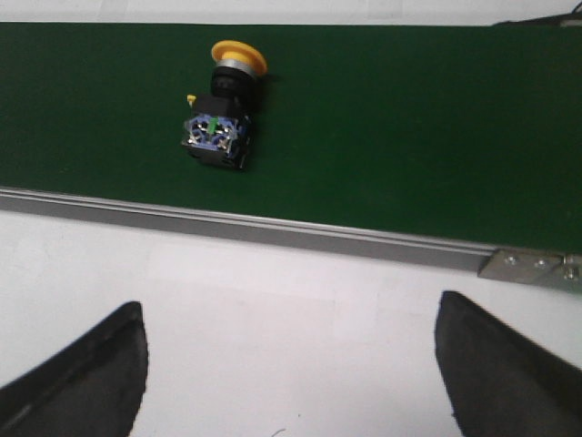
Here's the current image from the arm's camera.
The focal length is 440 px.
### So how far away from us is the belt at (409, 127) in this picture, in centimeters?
About 28.0 centimeters.

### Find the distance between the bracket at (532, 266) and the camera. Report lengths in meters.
Roughly 0.257 meters from the viewpoint.

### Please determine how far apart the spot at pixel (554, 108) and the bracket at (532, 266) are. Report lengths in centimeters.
My estimate is 9.5 centimeters.

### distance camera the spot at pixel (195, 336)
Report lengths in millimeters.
It's 331 millimeters away.

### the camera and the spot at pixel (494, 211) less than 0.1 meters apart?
no

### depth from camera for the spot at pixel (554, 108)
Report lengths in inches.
It's 10.5 inches away.

